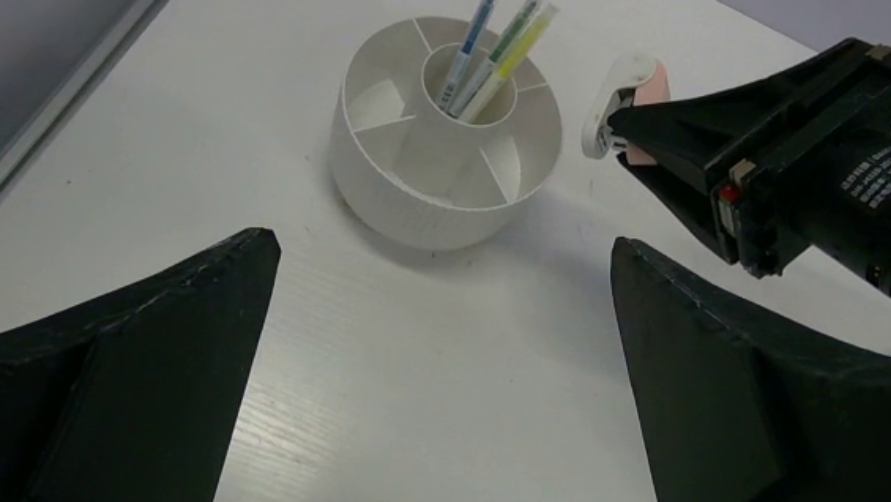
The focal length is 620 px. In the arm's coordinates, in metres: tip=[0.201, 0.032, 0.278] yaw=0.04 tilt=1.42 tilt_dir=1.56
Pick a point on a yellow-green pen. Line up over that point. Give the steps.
Yellow-green pen: pixel (536, 29)
Where the gripper would land: (311, 422)
Error right in the image ≈ 0.089 m
Error up in the image ≈ 0.206 m
Image right, in the arm's axes = (cos(yaw), sin(yaw)) = (cos(0.04), sin(0.04)) = (0.999, 0.040)
Image up, in the arm's axes = (-sin(yaw), cos(yaw)) = (-0.040, 0.999)
Move = error right × image right + error up × image up = 0.089 × (0.999, 0.040) + 0.206 × (-0.040, 0.999) = (0.081, 0.209) m
New position = tip + move = (0.201, 0.032) + (0.081, 0.209) = (0.282, 0.241) m
Length of the move = √(0.081² + 0.209²) = 0.224 m
Already lined up (within 0.02 m)? 0.224 ≥ 0.02, so no
